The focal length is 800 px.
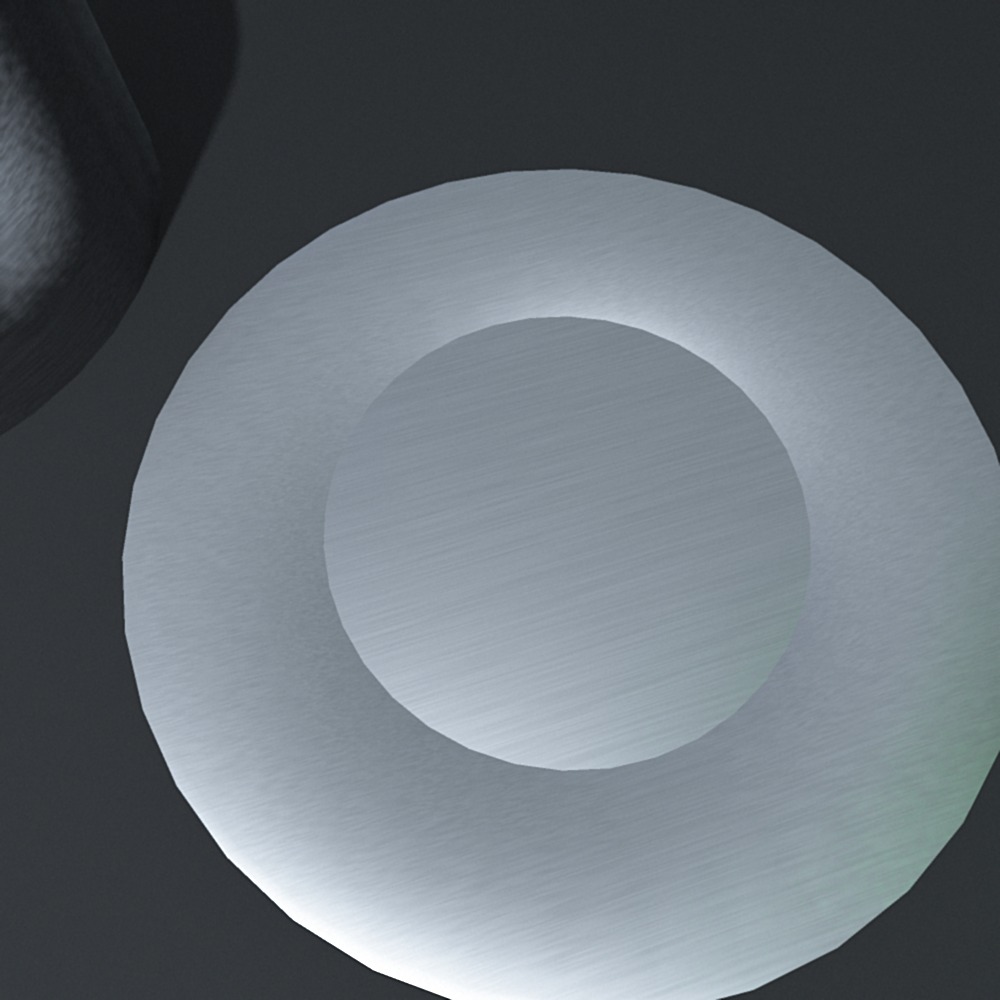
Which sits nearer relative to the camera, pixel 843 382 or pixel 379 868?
pixel 379 868

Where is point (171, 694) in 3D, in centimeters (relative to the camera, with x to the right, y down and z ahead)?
(-7.7, 4.6, 18.8)

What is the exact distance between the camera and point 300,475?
21.7 cm

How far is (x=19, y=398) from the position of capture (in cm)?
22.6

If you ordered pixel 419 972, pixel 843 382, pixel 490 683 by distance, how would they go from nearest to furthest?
1. pixel 419 972
2. pixel 490 683
3. pixel 843 382

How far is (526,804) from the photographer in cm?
18.3

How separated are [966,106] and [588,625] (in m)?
0.23

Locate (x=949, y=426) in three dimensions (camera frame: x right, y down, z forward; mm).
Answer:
(120, -20, 214)

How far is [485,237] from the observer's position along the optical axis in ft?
0.80

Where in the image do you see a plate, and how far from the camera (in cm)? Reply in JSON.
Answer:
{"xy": [570, 591], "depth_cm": 20.7}

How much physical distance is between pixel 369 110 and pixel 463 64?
4.0cm

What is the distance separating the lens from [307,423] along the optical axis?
8.76 inches

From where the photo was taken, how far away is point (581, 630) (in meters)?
0.20

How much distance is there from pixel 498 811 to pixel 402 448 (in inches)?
3.88

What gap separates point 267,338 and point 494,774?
0.14 meters

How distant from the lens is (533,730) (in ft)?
0.63

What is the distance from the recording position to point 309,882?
0.17 metres

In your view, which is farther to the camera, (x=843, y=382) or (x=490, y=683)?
(x=843, y=382)
